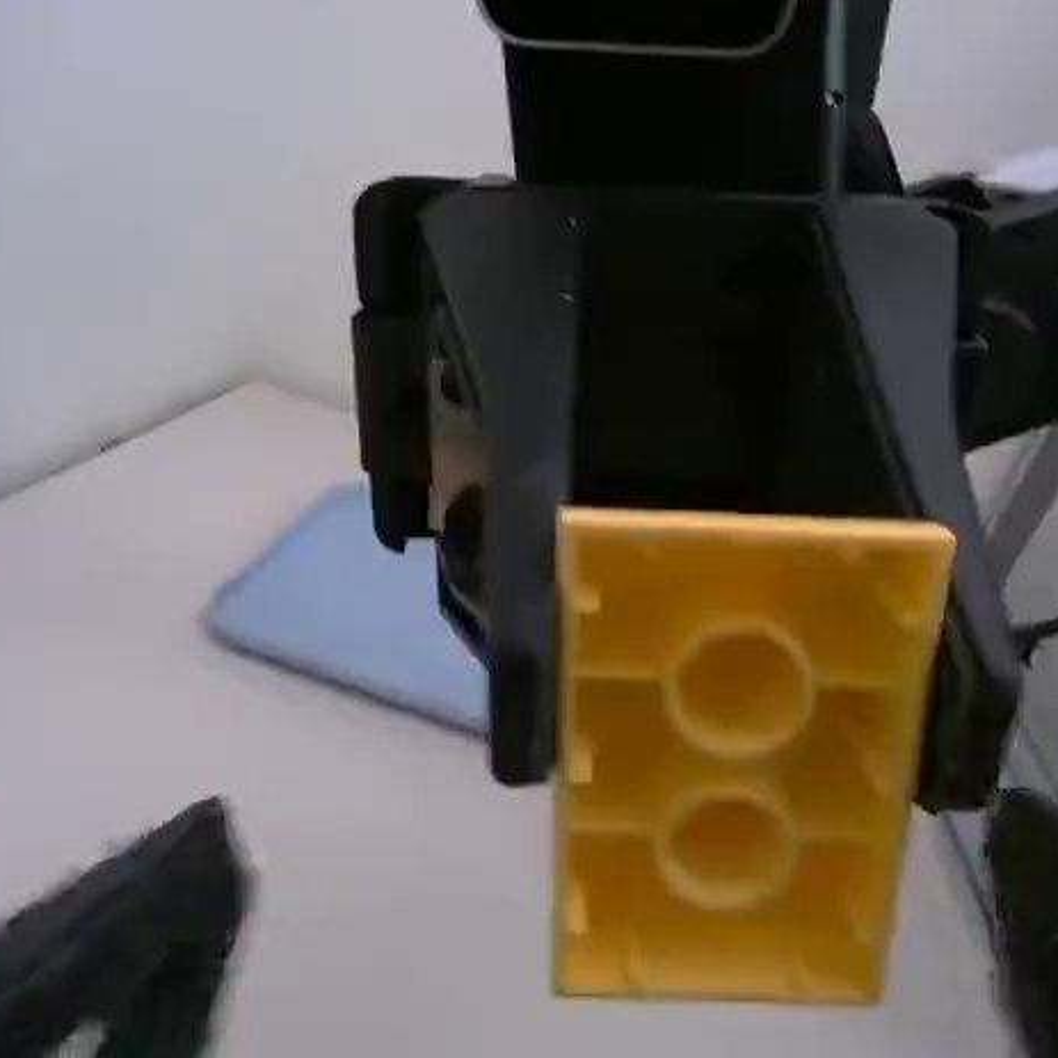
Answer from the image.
- width across the block at pixel x=741, y=762: 2.8 centimeters
